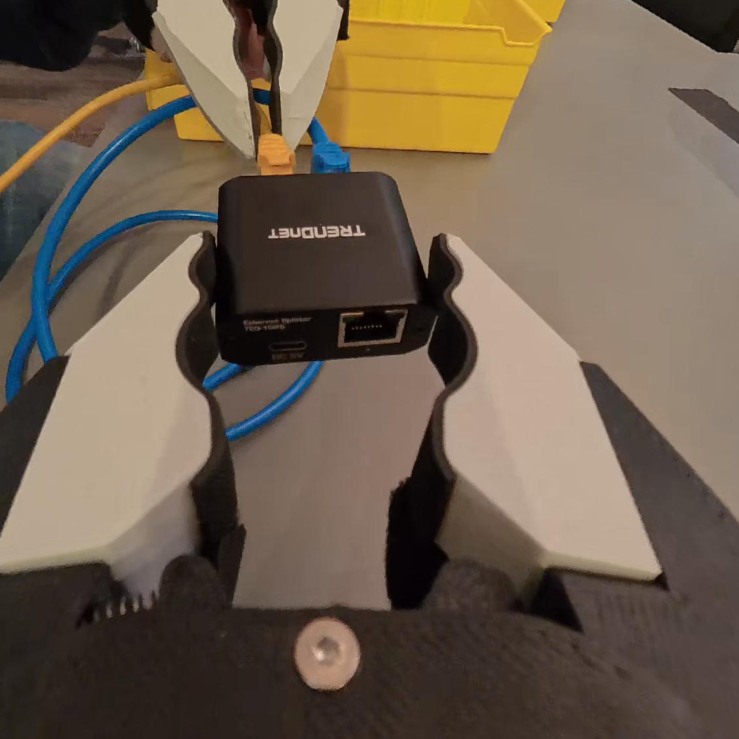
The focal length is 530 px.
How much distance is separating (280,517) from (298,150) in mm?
309

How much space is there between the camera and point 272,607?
20.5cm

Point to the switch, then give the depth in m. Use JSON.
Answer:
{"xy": [318, 260], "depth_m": 0.127}

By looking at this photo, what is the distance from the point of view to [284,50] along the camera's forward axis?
0.160 metres

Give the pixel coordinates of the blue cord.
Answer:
(48, 260)

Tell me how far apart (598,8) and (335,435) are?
0.928m

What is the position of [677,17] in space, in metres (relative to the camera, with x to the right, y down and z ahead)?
(0.656, -0.765, 1.097)

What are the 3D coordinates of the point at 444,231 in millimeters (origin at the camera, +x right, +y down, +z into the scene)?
(49, -99, 361)

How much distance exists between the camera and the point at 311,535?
0.713ft

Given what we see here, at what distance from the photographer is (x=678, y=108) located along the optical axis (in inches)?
21.47

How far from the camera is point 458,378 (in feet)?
0.303

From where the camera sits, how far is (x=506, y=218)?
37.7cm

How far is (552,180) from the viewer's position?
42.0cm

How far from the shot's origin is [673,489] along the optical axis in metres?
0.077
